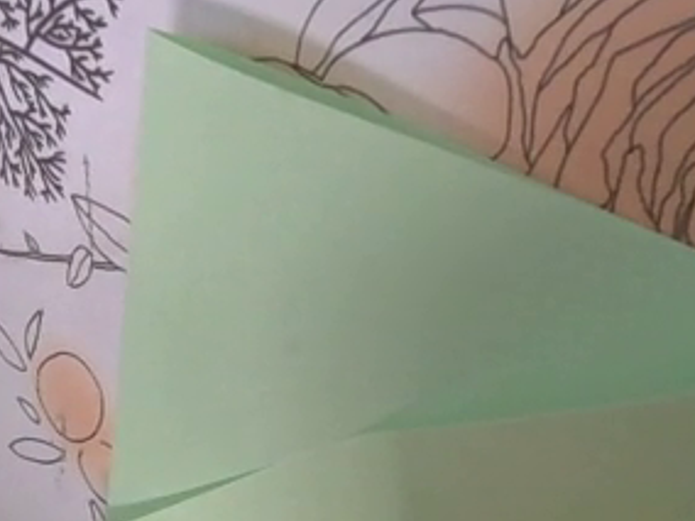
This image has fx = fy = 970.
Q: Give me the depth of the paper plane at pixel (424, 358). In cm, please.
A: about 8 centimeters
Q: Check which of the point at (581, 338) and the point at (167, 306) is farther from the camera.
A: the point at (167, 306)
Q: whether the point at (165, 265) is farther from the viewer than the point at (546, 483)
Write 1 for yes and 0 for no.
A: 1
Q: Measure how far the paper plane at pixel (424, 358) and the point at (368, 519) are from each other. In cm, please.
A: about 2 centimeters
